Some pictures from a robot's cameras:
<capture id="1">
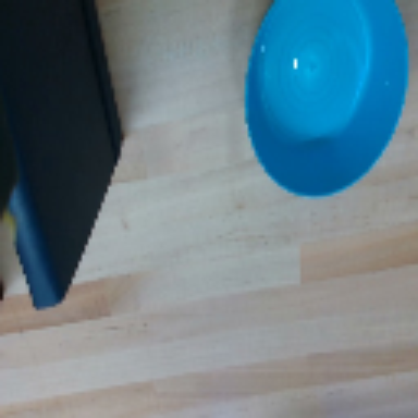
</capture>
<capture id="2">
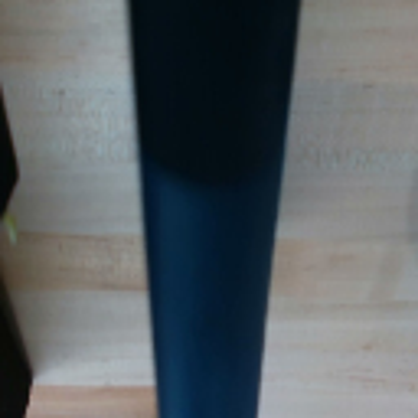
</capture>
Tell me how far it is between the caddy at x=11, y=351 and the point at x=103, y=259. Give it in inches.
About 3.3 inches
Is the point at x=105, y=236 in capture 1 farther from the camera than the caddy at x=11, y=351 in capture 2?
Yes
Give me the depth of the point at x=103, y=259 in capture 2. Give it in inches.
About 9.5 inches
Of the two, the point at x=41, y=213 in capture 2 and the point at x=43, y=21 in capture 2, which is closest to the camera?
The point at x=43, y=21 in capture 2
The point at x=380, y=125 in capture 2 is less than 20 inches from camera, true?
Yes
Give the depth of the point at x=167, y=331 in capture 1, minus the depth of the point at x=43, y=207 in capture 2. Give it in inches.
7.9 inches
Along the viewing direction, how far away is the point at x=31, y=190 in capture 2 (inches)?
About 8.6 inches
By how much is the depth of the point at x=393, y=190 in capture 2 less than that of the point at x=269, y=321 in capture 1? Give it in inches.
7.7 inches
